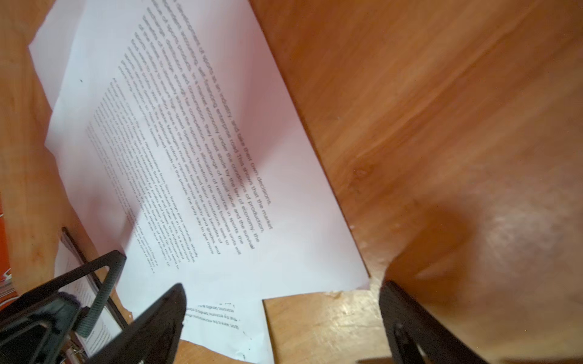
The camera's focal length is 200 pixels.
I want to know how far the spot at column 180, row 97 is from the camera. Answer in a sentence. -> The depth is 12.9 centimetres.
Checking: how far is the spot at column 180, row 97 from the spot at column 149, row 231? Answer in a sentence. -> I'd say 12.1 centimetres.
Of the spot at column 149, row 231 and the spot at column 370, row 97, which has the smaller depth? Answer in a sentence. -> The spot at column 370, row 97 is closer to the camera.
